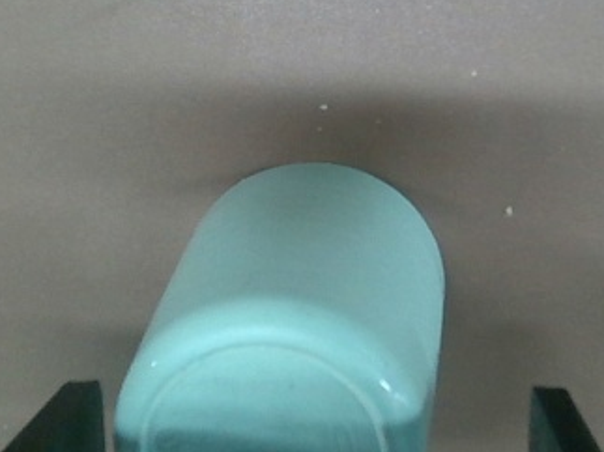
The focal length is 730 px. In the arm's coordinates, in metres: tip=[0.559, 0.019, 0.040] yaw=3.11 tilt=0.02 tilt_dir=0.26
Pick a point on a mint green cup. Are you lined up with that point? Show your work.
Mint green cup: pixel (285, 389)
Going straight down, the gripper lands at: (323, 404)
Offset right in the image ≈ -0.003 m
Offset up in the image ≈ 0.022 m
Image right, in the arm's axes = (cos(yaw), sin(yaw)) = (cos(3.11), sin(3.11)) = (-1.000, 0.032)
Image up, in the arm's axes = (-sin(yaw), cos(yaw)) = (-0.032, -1.000)
Move = offset right * image right + offset up * image up = -0.003 * (-1.000, 0.032) + 0.022 * (-0.032, -1.000) = (0.002, -0.022) m
Target = tip + move = (0.559, 0.019) + (0.002, -0.022) = (0.561, -0.003) m
Distance to move = sqrt(0.002^2 + (-0.022)^2) = 0.022 m
Lined up (within 0.02 m)? 0.022 >= 0.02, so no
